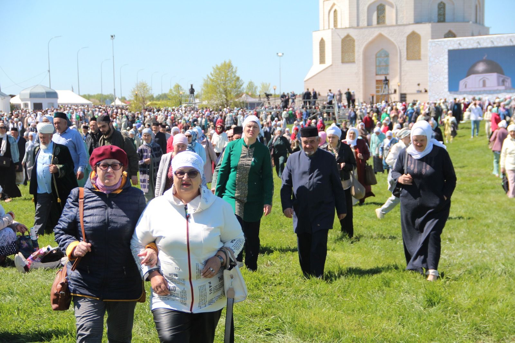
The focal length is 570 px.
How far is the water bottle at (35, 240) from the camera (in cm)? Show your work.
Endpoints: (31, 227), (38, 250)
Physical size ~ 30.6 cm
Size in pixels = sqrt((38 - 31)**2 + (250 - 227)**2) = 24 px
Depth = focal length * physical size / size in pixels = 570 * 30.6 / 24 = 726.8 cm
